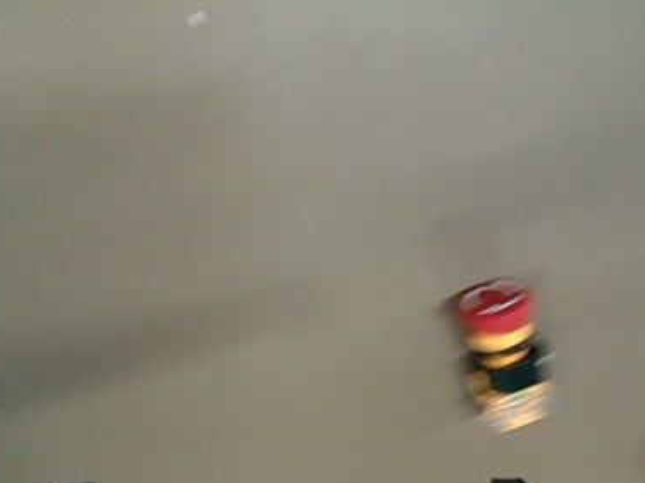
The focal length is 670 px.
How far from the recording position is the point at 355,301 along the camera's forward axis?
356mm

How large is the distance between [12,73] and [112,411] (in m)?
0.174

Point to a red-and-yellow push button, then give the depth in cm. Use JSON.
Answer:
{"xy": [503, 342], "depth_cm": 34.4}

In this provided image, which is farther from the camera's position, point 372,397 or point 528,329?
point 372,397

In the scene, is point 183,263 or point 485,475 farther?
point 485,475

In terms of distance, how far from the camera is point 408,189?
344 millimetres

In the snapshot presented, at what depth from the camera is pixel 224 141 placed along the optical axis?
1.054ft

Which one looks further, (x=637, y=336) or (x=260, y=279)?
(x=637, y=336)

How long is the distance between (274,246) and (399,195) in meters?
0.070

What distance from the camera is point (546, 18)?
333mm

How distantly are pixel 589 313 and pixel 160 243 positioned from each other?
245 millimetres

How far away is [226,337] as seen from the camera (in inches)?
13.71

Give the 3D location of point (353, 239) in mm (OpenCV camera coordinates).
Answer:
(16, -1, 346)

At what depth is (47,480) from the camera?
35.2 cm

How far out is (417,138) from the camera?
1.108 feet

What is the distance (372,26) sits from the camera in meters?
0.319

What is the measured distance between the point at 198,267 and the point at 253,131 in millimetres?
73

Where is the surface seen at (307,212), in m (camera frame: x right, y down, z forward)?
(-0.008, -0.015, 0.338)
